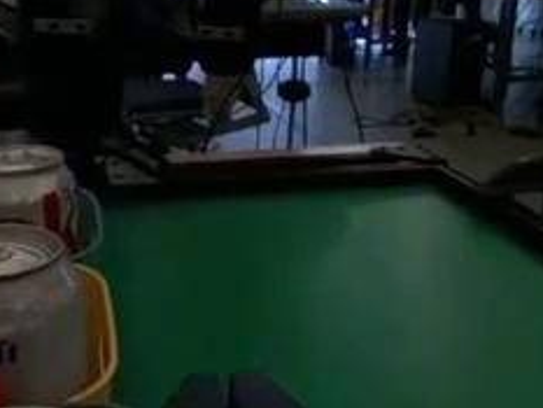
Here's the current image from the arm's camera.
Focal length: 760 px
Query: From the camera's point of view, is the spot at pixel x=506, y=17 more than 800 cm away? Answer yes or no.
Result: no
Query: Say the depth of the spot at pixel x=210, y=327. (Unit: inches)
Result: 19.6 in
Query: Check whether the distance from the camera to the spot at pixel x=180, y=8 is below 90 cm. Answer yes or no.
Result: yes
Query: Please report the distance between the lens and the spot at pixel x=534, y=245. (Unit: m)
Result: 0.650 m
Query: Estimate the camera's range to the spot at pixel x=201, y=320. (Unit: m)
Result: 0.508 m
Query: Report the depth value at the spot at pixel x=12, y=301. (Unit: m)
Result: 0.254 m
